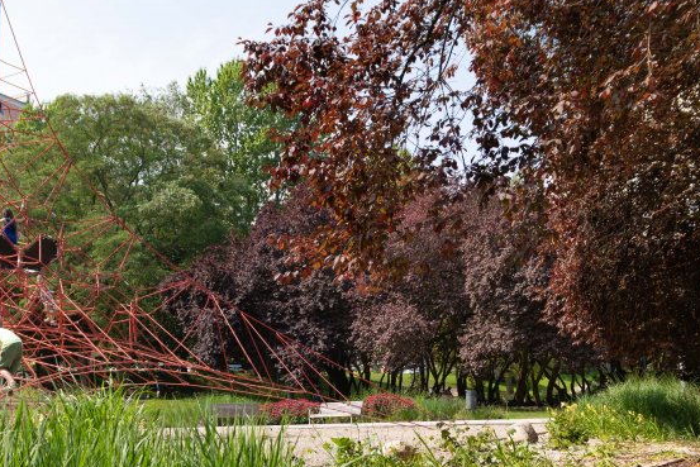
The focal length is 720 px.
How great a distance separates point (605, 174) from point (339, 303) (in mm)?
13171

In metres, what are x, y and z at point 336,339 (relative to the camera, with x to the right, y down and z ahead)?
(-0.40, 3.19, 21.33)

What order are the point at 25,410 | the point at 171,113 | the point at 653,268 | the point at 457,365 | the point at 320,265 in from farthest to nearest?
the point at 171,113 → the point at 457,365 → the point at 653,268 → the point at 320,265 → the point at 25,410

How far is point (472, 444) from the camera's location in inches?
260

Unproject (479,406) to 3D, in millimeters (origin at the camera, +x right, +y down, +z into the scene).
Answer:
(3544, 4755, 19210)

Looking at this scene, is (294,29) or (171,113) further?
(171,113)

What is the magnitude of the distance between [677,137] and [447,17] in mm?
5037

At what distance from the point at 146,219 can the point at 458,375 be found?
456 inches

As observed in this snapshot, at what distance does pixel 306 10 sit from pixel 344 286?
1565 cm

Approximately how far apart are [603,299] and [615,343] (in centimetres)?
77

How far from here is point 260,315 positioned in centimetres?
2153

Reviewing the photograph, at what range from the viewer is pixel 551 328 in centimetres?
1770

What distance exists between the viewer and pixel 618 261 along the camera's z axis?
10315mm

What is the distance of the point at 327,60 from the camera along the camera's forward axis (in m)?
6.11

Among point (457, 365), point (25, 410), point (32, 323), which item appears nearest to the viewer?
point (25, 410)

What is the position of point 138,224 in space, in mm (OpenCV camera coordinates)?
(-7075, -264, 24705)

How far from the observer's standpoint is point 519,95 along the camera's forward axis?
6.76 m

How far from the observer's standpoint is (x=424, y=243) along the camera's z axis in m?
19.5

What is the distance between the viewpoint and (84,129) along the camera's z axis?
83.6ft

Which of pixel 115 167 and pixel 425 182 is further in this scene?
pixel 115 167

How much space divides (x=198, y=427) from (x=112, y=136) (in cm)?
2378

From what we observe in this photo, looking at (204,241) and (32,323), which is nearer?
(32,323)

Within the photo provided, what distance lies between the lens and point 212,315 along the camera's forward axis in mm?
19869
